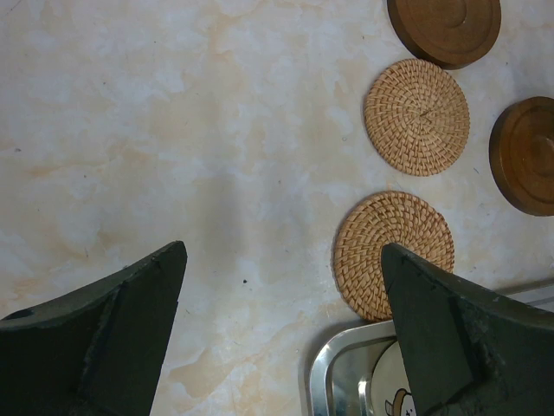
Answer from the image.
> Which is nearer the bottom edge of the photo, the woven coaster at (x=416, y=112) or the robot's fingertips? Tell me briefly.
The robot's fingertips are closer to the bottom edge than the woven coaster at (x=416, y=112).
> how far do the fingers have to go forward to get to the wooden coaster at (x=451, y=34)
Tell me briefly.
The approach depth from the fingertips to the wooden coaster at (x=451, y=34) is about 22.1 centimetres.
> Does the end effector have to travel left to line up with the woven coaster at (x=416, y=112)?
no
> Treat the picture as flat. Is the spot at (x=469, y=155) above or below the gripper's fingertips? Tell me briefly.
The spot at (x=469, y=155) appears above the gripper's fingertips in the picture.
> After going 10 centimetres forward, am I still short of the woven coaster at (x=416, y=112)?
yes
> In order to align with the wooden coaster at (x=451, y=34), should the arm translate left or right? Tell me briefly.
Aligning the TCP with the wooden coaster at (x=451, y=34) requires a shift to the right.
